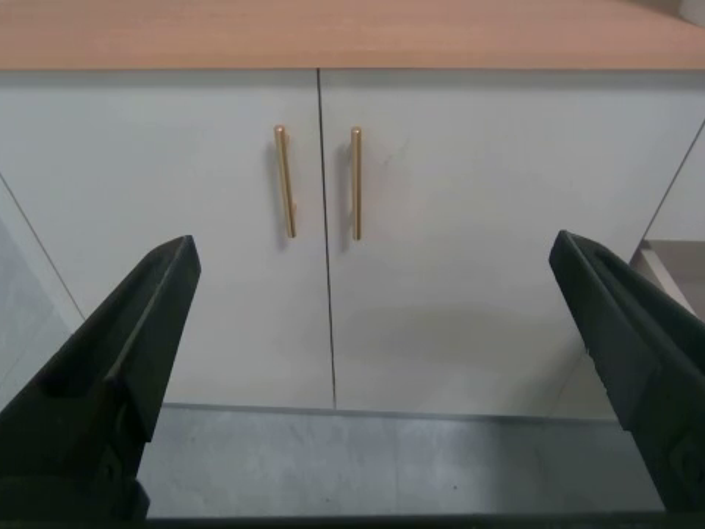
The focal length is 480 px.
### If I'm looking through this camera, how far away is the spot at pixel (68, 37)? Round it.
48 centimetres

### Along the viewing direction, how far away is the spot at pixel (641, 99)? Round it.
48 centimetres

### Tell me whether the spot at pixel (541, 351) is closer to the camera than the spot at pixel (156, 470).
yes

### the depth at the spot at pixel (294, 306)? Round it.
71 centimetres

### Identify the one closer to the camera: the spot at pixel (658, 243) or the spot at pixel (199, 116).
the spot at pixel (199, 116)

